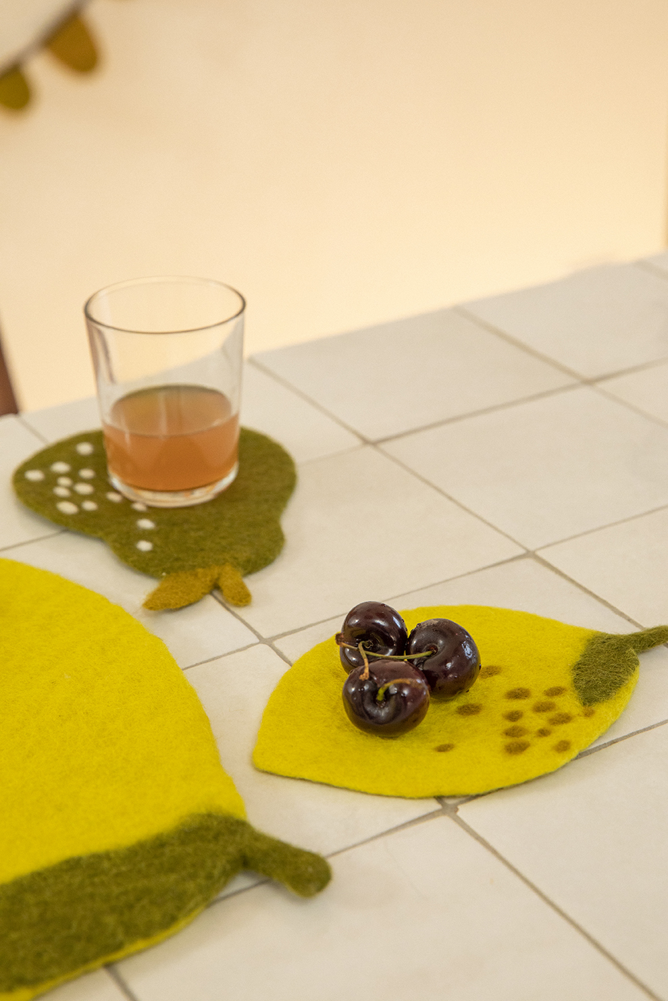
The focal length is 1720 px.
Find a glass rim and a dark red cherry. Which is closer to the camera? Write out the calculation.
Glass rim: pixel (155, 280), depth: about 82.5 cm
Dark red cherry: pixel (386, 698), depth: about 65.8 cm
Comparison: 65.8 < 82.5
Closer to the camera: dark red cherry
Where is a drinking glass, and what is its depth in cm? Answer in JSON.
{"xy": [168, 385], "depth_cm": 80.3}
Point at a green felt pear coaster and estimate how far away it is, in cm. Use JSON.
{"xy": [173, 530], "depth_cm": 79.9}
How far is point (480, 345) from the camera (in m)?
0.972
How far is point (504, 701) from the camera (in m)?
0.684
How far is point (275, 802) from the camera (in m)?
0.650
